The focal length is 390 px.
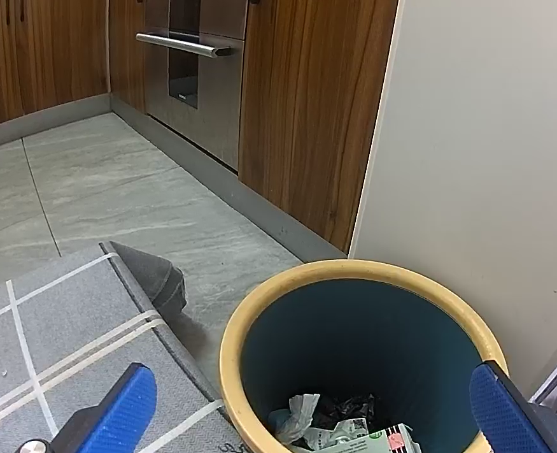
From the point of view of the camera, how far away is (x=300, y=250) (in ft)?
2.66

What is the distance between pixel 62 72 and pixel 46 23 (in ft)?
0.78

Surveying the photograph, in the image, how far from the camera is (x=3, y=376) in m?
0.29

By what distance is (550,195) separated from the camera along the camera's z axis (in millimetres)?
284

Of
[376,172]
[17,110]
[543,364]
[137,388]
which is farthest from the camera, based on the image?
[17,110]

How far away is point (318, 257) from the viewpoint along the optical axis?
2.520 ft

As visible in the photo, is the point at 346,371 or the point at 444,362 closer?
the point at 444,362

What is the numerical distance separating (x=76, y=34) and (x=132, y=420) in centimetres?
171.7

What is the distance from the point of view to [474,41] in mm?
298

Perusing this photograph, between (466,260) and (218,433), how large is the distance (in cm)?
29.5

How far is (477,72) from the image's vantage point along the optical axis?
308 mm

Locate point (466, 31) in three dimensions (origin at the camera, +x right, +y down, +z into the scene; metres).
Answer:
(0.167, -0.185, 0.301)

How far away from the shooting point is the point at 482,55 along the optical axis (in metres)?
0.30

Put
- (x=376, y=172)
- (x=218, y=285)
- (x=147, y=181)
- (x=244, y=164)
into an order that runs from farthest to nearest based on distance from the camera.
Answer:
(x=147, y=181)
(x=244, y=164)
(x=218, y=285)
(x=376, y=172)

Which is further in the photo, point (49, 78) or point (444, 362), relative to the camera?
point (49, 78)

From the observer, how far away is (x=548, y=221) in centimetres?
29.2

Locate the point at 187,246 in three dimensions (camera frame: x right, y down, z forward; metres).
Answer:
(-0.201, 0.041, 0.849)

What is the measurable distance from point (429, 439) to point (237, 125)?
2.333 feet

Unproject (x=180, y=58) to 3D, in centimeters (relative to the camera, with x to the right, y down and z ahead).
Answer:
(-26.9, -45.3, 96.9)

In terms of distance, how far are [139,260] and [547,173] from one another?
19.34 inches

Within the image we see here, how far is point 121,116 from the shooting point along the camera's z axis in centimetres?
152.5

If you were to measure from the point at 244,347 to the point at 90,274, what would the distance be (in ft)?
0.71

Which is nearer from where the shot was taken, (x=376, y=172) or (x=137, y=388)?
(x=137, y=388)
